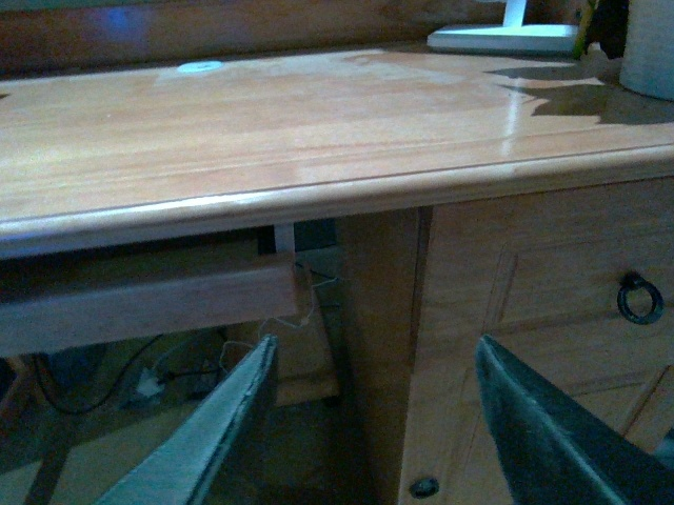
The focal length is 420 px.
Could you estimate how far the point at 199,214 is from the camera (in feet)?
0.88

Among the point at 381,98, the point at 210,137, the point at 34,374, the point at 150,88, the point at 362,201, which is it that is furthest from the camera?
the point at 34,374

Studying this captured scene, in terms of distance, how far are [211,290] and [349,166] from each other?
13.6 centimetres

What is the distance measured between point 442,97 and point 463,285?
0.23 meters

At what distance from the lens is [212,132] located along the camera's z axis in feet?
1.30

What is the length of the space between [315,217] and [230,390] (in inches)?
8.49

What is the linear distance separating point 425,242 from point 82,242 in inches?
9.53

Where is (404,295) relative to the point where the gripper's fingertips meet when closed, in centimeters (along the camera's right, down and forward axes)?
(5.9, 1.5, 31.4)

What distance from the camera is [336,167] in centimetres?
31.2

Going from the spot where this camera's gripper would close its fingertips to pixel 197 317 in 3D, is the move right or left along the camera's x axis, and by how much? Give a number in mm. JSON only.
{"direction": "left", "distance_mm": 112}

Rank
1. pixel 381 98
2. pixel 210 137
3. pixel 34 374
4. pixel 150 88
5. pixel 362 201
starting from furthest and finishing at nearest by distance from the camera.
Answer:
pixel 34 374 → pixel 150 88 → pixel 381 98 → pixel 210 137 → pixel 362 201

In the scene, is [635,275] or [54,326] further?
[635,275]

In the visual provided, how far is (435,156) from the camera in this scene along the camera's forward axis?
32.9 centimetres

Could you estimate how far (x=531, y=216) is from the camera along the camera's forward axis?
0.33 m

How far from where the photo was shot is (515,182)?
30.2 cm

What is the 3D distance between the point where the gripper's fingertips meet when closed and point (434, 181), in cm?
21.7

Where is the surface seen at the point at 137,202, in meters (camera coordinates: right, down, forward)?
(-0.131, -0.036, 0.274)

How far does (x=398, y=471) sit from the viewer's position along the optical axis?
56.4 cm

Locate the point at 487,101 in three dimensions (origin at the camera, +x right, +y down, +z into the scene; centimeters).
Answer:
(16.1, -16.8, 44.9)

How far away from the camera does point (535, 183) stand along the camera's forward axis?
30.5cm

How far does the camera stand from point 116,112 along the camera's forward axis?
47.8cm

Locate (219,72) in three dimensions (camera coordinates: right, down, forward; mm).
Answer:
(-182, -288, 646)

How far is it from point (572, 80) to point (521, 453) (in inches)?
22.07

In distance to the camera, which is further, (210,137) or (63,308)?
(210,137)

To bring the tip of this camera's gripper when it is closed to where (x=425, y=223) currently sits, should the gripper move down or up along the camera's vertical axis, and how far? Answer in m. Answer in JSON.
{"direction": "up", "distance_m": 0.049}

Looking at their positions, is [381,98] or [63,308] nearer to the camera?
[63,308]

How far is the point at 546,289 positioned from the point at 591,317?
0.07m
